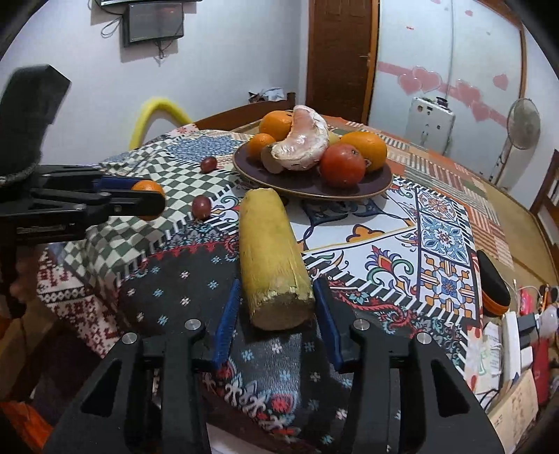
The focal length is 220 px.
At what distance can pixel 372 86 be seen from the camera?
1496 millimetres

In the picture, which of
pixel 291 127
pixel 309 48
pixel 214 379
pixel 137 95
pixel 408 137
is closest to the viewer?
pixel 214 379

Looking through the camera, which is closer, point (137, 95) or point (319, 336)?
point (319, 336)

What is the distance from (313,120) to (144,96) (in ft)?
4.26

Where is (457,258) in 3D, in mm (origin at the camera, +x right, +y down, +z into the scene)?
(187, 27, 158)

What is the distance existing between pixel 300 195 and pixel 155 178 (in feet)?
0.68

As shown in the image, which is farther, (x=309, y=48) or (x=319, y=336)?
(x=309, y=48)

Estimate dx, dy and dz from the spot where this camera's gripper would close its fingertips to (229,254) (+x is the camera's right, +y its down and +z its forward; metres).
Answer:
(-0.034, -0.019, 0.032)

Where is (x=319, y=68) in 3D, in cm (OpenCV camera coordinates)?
(58.7, -204.7, 209.6)

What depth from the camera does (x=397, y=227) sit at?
0.19m

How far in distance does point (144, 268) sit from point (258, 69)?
7.215ft

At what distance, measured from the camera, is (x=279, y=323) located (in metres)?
0.11

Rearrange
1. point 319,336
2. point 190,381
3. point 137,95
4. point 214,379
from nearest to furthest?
1. point 190,381
2. point 214,379
3. point 319,336
4. point 137,95

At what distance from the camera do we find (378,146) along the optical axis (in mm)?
214

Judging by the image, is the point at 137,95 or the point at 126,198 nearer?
the point at 126,198

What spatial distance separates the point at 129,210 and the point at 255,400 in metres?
0.14

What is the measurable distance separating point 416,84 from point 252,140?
203.2 cm

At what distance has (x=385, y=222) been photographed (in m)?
0.20

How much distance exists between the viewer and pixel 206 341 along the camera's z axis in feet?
0.23

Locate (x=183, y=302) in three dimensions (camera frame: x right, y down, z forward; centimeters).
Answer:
(-5.9, 4.7, 12.9)

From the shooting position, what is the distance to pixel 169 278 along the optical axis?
143 mm

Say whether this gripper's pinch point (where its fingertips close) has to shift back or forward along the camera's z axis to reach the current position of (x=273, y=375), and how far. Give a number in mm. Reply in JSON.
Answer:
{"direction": "back", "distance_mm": 32}

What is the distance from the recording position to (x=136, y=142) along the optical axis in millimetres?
1044

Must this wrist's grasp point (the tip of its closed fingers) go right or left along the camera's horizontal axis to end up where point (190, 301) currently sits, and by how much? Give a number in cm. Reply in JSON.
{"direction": "left", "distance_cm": 5.5}

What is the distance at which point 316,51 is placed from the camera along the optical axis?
6.389 ft

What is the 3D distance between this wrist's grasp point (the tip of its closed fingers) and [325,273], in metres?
0.04

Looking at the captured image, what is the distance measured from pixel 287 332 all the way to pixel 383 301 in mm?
73
